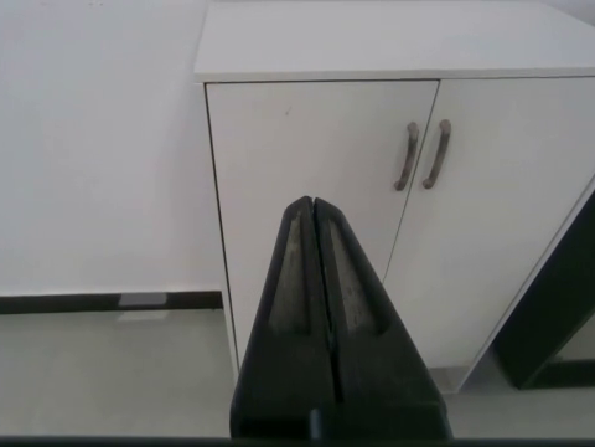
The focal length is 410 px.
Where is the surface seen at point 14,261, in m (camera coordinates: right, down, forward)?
(-0.667, 0.089, 0.913)

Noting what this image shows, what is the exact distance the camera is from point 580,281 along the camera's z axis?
81.9cm

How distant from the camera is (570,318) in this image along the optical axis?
853 mm

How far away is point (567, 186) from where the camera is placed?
0.620 m

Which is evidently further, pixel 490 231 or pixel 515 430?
pixel 515 430

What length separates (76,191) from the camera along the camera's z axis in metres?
0.809

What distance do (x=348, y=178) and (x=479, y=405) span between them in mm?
759

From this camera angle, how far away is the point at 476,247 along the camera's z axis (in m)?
0.682

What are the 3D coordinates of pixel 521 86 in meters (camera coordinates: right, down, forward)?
(0.265, -0.163, 0.491)

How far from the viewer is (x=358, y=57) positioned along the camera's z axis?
474mm

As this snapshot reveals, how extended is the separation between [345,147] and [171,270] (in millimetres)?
650

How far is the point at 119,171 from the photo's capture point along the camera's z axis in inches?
31.20

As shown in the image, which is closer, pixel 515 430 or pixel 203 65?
pixel 203 65

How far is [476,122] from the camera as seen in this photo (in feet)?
1.697

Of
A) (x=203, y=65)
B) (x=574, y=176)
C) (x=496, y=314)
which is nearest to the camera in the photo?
(x=203, y=65)

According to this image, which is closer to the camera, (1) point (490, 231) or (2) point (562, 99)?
(2) point (562, 99)

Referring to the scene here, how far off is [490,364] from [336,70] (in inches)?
36.71

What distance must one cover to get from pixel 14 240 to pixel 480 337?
3.438 feet

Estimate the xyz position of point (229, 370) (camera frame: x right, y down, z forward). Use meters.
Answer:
(-0.167, 0.359, 0.974)

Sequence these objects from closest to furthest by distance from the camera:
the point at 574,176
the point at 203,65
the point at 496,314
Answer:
the point at 203,65 → the point at 574,176 → the point at 496,314

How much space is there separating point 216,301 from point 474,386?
0.691 metres

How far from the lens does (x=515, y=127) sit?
0.531 metres

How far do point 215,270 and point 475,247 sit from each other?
61.0 centimetres
